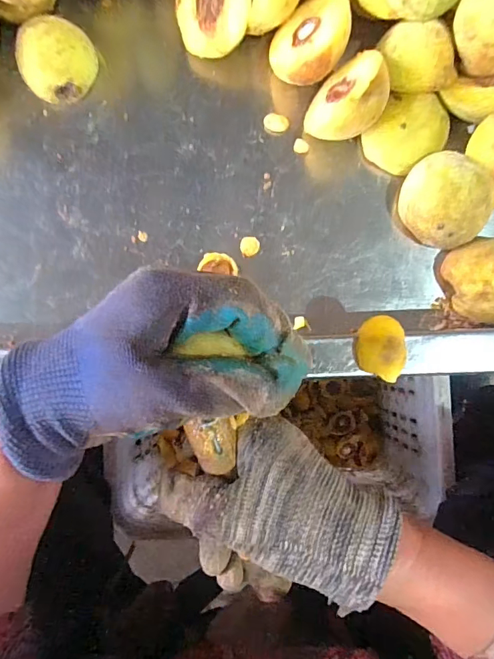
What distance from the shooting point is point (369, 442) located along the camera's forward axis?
0.617 metres

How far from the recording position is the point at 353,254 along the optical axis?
12.79 inches

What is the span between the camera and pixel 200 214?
33.3 cm

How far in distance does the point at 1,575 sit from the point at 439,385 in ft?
1.303

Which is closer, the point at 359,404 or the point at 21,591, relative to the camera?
the point at 21,591

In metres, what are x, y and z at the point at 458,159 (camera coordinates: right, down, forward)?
(0.142, -0.113, 0.295)

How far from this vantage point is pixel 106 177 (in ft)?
1.114

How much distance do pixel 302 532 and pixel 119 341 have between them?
114 mm

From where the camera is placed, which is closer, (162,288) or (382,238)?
(162,288)

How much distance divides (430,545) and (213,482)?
105 millimetres

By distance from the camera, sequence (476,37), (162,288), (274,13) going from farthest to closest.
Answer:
1. (274,13)
2. (476,37)
3. (162,288)

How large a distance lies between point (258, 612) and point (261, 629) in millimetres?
30

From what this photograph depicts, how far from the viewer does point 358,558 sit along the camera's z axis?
18.0 cm

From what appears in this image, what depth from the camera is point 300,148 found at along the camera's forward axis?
0.332m

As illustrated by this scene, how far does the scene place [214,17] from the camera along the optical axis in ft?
1.062

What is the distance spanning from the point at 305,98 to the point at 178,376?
0.266m

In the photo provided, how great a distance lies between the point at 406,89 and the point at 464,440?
334 millimetres

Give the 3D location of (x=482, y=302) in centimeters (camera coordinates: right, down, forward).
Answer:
(16.1, -1.8, 29.5)

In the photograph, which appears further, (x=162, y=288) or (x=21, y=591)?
(x=21, y=591)

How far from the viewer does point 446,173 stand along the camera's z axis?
11.30 inches

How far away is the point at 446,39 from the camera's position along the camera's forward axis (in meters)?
0.292

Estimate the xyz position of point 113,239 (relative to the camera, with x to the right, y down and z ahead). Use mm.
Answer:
(-101, -67, 333)

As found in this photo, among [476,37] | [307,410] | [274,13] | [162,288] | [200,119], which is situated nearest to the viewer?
[162,288]
